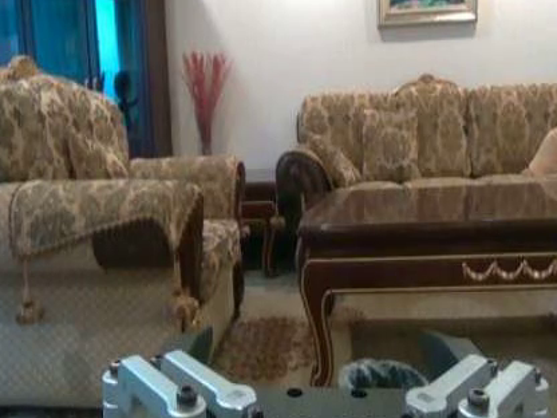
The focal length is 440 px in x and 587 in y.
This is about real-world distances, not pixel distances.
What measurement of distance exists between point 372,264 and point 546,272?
0.637 meters

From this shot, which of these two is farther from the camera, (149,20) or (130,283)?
(149,20)

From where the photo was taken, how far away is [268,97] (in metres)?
3.627

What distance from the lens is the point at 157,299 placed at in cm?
153.1

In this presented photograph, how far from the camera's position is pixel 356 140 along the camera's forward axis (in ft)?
10.624

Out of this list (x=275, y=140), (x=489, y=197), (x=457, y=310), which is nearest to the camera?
(x=489, y=197)

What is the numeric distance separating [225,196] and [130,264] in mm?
868

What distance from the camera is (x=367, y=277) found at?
164.0 centimetres

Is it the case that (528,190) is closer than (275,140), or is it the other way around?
(528,190)

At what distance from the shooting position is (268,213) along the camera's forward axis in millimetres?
2878

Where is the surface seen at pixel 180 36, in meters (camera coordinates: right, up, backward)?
(-0.826, 1.096, -3.654)

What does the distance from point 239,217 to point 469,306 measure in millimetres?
1315

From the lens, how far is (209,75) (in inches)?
141.00

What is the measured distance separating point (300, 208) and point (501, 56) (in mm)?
1977

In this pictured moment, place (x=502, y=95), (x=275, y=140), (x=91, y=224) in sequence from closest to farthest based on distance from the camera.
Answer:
(x=91, y=224)
(x=502, y=95)
(x=275, y=140)

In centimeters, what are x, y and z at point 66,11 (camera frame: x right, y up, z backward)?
(-166.5, 116.9, -342.2)

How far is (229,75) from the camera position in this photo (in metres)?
3.644

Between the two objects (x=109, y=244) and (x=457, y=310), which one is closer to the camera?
(x=109, y=244)

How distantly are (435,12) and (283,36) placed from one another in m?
1.244

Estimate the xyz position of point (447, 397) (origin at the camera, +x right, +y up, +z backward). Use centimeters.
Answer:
(5.3, -4.4, -13.5)

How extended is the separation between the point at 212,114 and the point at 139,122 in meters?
0.572

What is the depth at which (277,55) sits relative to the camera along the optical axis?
3583 mm

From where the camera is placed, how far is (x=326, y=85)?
11.702 feet
